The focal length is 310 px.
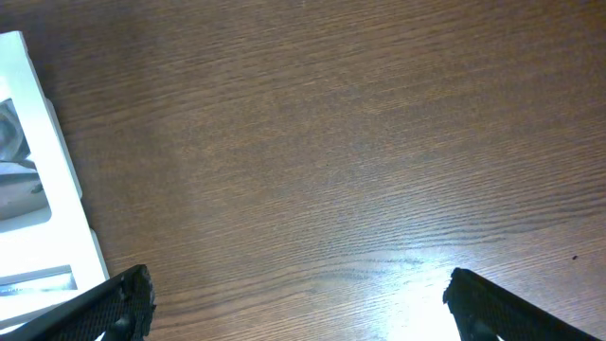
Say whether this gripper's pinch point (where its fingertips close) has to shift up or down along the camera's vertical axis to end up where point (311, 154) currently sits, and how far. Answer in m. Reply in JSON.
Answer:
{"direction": "up", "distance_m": 0.047}

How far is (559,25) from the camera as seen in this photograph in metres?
0.252

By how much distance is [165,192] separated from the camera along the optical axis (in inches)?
9.96

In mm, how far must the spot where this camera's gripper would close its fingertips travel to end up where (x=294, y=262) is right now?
172

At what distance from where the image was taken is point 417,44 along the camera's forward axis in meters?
0.250

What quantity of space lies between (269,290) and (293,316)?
31 mm

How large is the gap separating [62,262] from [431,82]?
1.082 feet

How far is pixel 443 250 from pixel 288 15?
0.235 metres

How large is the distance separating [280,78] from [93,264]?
0.637 feet

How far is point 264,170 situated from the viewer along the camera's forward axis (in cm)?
25.4

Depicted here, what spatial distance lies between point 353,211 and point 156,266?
0.172 m

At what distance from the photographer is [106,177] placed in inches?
9.88

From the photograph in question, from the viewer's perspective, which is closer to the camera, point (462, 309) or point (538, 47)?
point (462, 309)

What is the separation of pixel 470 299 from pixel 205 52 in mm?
241

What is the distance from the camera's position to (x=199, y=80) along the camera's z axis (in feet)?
0.811

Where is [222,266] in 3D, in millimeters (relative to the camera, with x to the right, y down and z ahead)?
(-65, 82, 259)

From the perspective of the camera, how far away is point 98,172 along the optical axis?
0.822ft

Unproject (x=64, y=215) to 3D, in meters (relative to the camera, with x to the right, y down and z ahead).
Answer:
(-0.163, 0.032, 0.211)

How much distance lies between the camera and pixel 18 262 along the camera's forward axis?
0.240 m

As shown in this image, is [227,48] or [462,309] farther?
[227,48]

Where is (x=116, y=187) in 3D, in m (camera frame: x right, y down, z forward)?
(-0.151, 0.015, 0.252)

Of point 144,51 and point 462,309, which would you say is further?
point 144,51

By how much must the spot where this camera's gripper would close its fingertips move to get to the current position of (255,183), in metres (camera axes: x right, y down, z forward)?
(-0.037, -0.023, 0.160)

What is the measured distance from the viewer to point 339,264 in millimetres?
262

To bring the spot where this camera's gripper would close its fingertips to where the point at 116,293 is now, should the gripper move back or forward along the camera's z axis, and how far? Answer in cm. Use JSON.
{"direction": "back", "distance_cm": 1.8}
